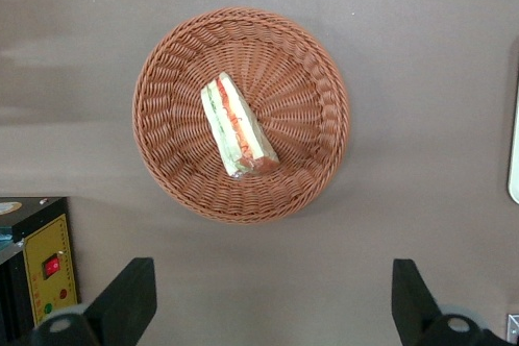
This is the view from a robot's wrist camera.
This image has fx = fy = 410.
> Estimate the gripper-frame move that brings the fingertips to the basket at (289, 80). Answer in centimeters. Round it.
Left 1 centimeter, up 6 centimeters, forward 43 centimeters.
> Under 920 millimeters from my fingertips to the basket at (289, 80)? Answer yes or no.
Yes.
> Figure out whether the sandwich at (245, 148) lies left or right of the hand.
Left.
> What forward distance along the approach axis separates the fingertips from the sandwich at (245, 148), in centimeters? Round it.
Roughly 32 centimeters.
